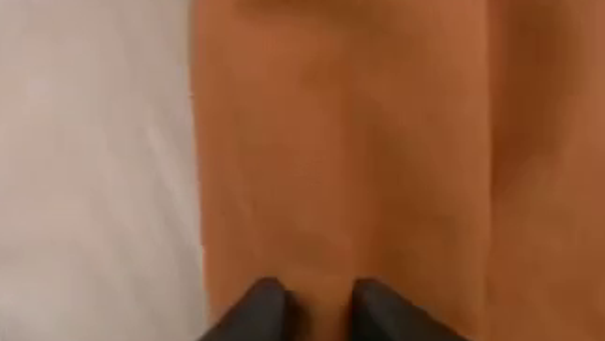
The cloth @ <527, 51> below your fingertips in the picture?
No
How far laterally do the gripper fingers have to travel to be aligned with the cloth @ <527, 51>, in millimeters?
Right: 41mm
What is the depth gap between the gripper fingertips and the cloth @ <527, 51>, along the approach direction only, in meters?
0.027m
